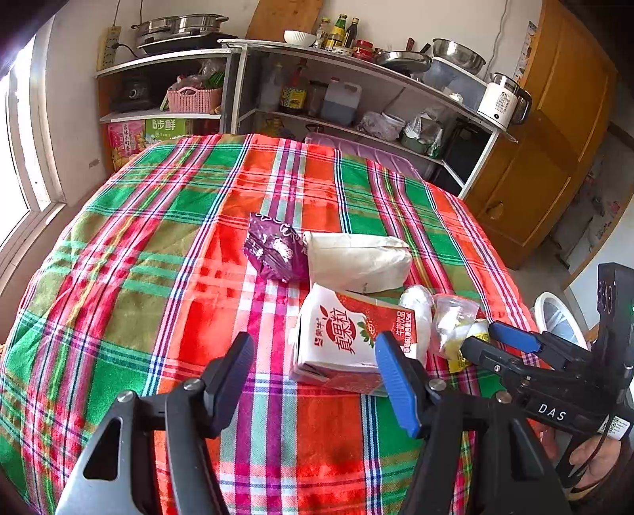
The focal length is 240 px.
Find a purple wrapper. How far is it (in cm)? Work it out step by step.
Position in the image: (275, 250)
Opposite edges: (245, 242), (307, 257)
Apparent size = sqrt((307 - 245)**2 + (257 - 242)**2) = 64 px
Physical size ~ 4.3 cm
Distance = focal length * physical size / apparent size = 240 * 4.3 / 64 = 16.1 cm
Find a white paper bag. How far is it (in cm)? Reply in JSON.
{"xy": [357, 260], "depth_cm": 17.2}
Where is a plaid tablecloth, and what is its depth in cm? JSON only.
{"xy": [139, 258], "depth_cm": 16.1}
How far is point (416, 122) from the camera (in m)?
0.893
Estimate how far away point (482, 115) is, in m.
0.630
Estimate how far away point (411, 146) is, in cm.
100.5
